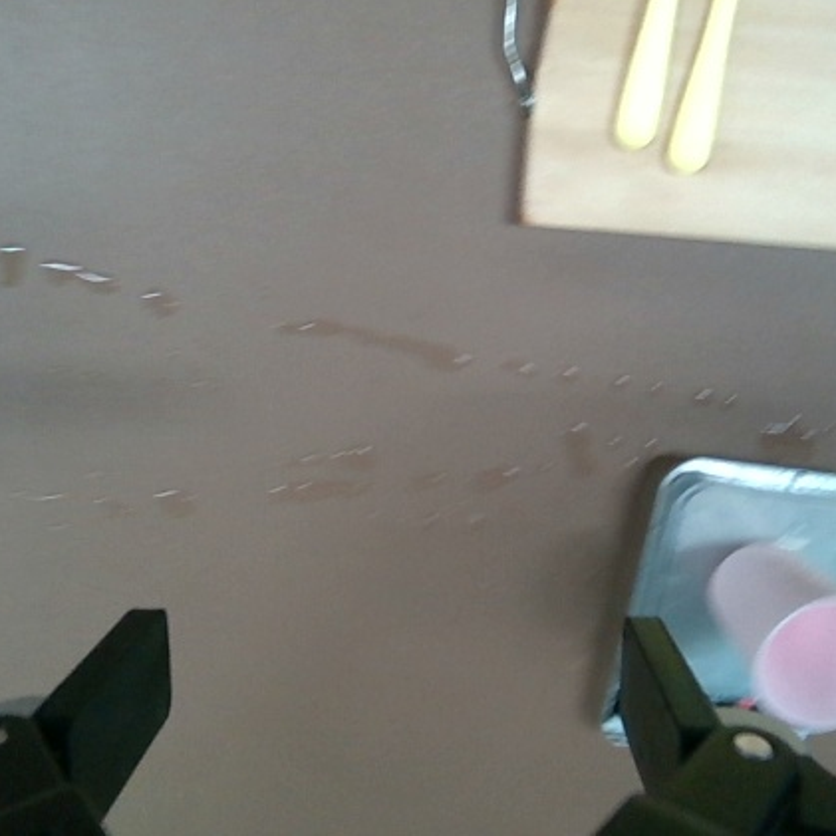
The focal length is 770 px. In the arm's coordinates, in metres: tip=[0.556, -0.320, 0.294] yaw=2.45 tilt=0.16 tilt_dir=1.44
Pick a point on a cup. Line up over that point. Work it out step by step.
Cup: pixel (825, 648)
Where the gripper would land: (385, 364)
Offset right in the picture: about 0.212 m
Offset up in the picture: about -0.127 m
Picture right, in the arm's axes = (cos(yaw), sin(yaw)) = (cos(2.45), sin(2.45)) = (-0.770, 0.638)
Picture up, in the arm's axes = (-sin(yaw), cos(yaw)) = (-0.638, -0.770)
Move = offset right * picture right + offset up * picture up = 0.212 * (-0.770, 0.638) + (-0.127) * (-0.638, -0.770) = (-0.082, 0.233) m
New position = tip + move = (0.556, -0.320) + (-0.082, 0.233) = (0.474, -0.087) m
Length of the move = sqrt((-0.082)^2 + 0.233^2) = 0.247 m
Lined up to begin with (within 0.02 m)? 0.247 >= 0.02, so no
